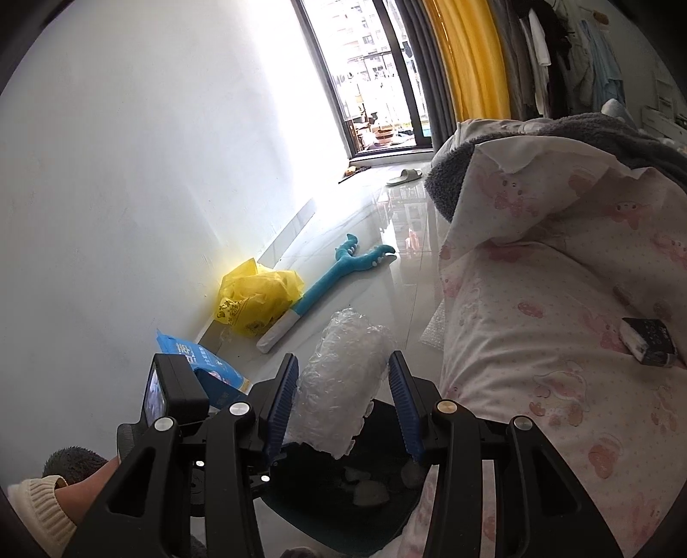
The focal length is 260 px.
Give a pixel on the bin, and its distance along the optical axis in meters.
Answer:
[344,515], 0.406 meters

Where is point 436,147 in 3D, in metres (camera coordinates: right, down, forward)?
(0.642, -0.970, 1.539)

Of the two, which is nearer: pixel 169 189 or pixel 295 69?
pixel 169 189

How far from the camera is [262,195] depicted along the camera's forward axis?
117.5 cm

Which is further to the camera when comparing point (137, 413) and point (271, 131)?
point (271, 131)

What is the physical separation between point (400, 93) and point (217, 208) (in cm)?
169.3

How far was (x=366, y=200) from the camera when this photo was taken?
59.67 inches

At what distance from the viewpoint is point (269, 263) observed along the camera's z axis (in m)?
1.236

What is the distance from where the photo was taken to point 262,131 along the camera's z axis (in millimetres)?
1123

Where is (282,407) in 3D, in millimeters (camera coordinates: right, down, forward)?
(-22, 44, 90)

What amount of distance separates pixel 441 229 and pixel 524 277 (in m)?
0.917

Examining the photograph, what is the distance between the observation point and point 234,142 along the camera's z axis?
0.971 metres

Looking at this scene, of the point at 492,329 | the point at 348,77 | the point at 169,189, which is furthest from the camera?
the point at 348,77

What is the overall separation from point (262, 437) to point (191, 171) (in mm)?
1032

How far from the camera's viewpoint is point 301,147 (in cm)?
145.0

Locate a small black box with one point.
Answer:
(649,341)

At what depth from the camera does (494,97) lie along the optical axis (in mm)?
1161

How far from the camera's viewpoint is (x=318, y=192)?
165.5 cm

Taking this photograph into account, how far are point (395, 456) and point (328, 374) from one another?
520mm
